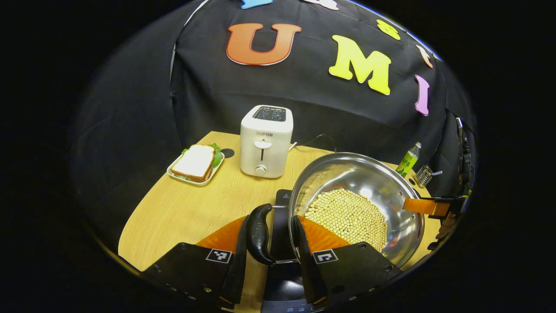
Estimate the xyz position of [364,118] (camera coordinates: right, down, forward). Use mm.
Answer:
(410, -215, 530)

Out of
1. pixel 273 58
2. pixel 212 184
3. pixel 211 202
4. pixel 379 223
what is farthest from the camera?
pixel 273 58

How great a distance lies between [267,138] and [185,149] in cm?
24.3

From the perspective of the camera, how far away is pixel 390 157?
1.947 feet

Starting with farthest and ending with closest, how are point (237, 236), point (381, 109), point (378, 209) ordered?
point (381, 109), point (378, 209), point (237, 236)

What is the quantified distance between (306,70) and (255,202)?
549 mm

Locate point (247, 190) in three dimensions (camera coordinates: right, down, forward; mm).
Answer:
(-67, 84, 312)

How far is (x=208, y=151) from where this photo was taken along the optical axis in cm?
34.2

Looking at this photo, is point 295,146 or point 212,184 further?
point 295,146

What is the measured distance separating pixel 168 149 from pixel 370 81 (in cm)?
97.7

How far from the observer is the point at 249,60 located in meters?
0.40

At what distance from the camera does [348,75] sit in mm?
433

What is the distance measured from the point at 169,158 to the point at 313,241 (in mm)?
678

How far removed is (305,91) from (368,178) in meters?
0.45

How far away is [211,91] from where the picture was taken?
0.46 meters

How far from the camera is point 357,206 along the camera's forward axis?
19.8cm

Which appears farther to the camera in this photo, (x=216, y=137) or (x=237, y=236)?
(x=216, y=137)

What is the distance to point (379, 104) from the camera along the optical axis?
1.555ft

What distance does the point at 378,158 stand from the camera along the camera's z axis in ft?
2.06

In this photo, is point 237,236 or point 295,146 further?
point 295,146

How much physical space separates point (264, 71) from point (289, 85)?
0.12 meters

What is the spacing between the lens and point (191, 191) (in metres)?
0.27

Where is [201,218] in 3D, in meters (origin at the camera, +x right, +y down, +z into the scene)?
(-0.148, 0.134, 0.224)
